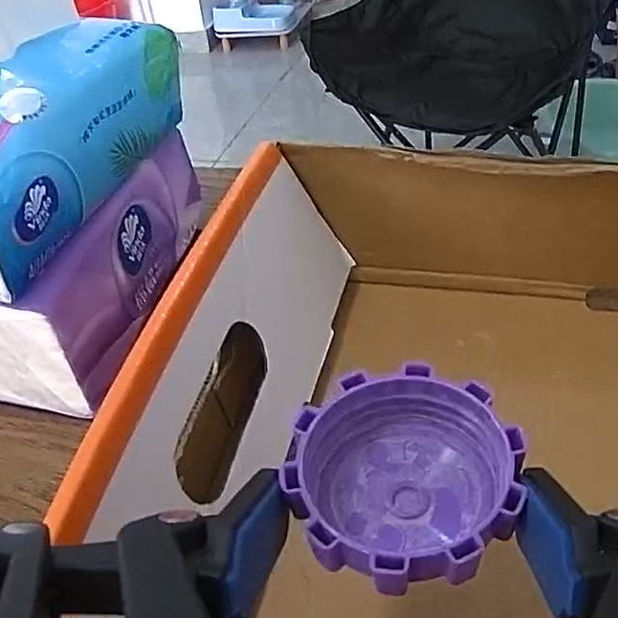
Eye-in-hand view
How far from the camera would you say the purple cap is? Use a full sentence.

The range from the camera to the purple cap is 158 mm.

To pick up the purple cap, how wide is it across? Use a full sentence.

The span of the purple cap from edge to edge is 50 mm.

